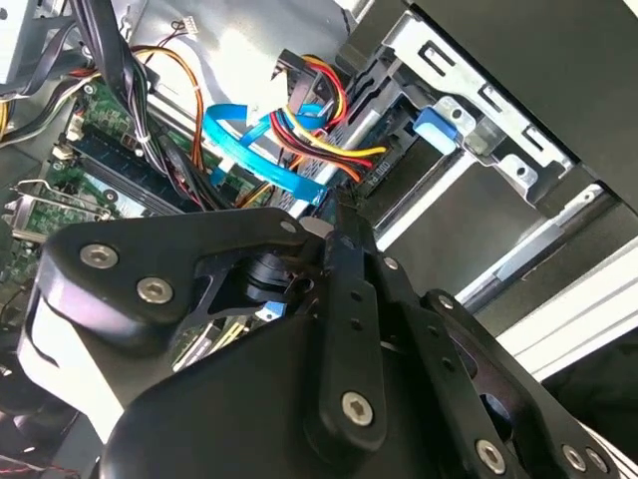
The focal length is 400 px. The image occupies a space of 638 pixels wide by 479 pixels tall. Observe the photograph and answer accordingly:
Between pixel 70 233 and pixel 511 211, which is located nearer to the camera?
pixel 70 233

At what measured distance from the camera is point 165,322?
68mm

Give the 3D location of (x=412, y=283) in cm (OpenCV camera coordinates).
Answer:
(6.1, 3.0, 25.5)

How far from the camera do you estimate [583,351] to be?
43.1cm

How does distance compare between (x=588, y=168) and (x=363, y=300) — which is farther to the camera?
(x=588, y=168)

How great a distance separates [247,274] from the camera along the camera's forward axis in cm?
11.0

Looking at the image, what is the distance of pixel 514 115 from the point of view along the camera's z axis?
131mm

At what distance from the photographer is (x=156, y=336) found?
6.9cm

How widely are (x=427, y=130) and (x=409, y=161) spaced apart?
1.9cm

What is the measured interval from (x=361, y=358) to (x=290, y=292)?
40 mm

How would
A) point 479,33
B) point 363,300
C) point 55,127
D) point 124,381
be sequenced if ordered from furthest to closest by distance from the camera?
point 55,127 → point 479,33 → point 363,300 → point 124,381

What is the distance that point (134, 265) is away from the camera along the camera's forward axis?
2.95 inches

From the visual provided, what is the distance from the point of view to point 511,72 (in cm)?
12.0

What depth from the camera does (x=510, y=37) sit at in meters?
0.115

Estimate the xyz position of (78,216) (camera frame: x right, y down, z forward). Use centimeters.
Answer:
(-20.2, -1.8, 33.2)

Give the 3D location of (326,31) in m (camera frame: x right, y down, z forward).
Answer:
(0.007, -0.141, 0.270)

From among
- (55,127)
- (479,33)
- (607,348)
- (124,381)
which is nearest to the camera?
(124,381)

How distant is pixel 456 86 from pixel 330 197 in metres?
0.060

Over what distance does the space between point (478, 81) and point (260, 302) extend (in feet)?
0.319

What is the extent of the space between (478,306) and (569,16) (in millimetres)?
111

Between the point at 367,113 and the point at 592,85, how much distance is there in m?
0.076

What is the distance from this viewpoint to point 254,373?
0.226ft

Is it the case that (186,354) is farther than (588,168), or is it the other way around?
(186,354)
